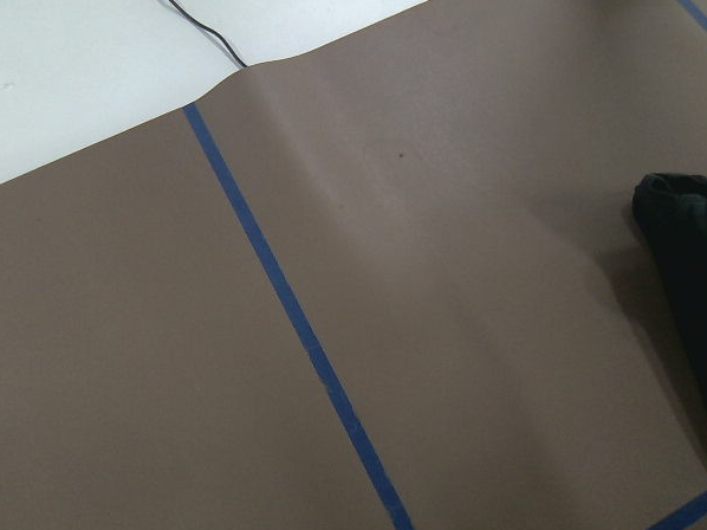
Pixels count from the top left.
Can you see whether point x=640, y=24 or point x=594, y=238 is farther from the camera? Format: JSON
Answer:
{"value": "point x=640, y=24"}
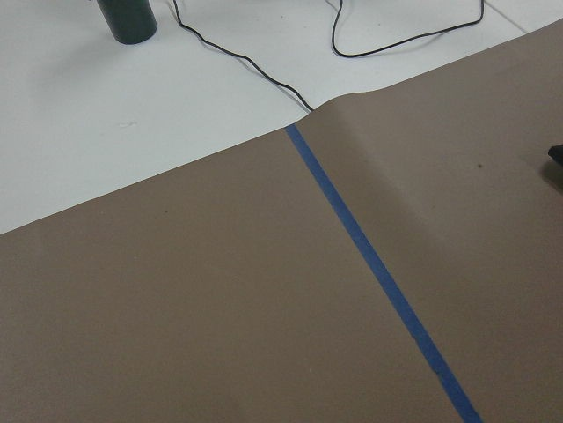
Can you see whether point x=3, y=206 or point x=423, y=313 is farther from the camera? Format: JSON
Answer:
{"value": "point x=3, y=206"}
